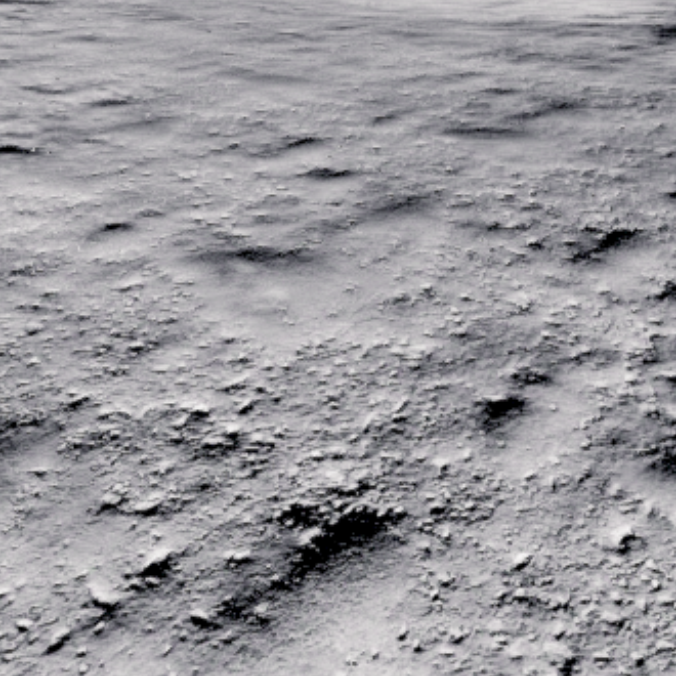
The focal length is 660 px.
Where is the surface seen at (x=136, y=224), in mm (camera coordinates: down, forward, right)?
(-1134, 6541, -1877)

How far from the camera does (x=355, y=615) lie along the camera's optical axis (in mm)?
3292

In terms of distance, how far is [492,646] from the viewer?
123 inches

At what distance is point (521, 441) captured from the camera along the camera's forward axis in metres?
4.08

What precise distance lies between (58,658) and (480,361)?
9.37ft

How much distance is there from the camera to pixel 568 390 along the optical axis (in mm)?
4434

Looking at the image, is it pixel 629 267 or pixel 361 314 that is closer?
pixel 361 314

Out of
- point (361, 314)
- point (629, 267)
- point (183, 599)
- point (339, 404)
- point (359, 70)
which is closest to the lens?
point (183, 599)

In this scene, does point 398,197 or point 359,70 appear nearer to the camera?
point 398,197

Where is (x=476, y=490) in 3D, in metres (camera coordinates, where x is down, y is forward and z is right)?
(0.83, 3.81, 0.80)

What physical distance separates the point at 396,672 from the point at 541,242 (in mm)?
4164

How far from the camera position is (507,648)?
10.2 ft

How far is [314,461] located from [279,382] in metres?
0.77

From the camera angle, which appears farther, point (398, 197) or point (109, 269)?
point (398, 197)

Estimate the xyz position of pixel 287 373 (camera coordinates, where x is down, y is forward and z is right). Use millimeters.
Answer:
(209, 4700, -309)

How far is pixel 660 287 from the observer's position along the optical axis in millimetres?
5391

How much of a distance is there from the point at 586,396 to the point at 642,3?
52.0 ft

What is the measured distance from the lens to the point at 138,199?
698cm

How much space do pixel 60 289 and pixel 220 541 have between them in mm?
2923

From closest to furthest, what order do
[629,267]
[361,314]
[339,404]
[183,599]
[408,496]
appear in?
1. [183,599]
2. [408,496]
3. [339,404]
4. [361,314]
5. [629,267]

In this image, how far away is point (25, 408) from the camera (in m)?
4.55

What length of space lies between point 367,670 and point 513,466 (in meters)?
1.39

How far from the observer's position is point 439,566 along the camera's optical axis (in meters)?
3.45
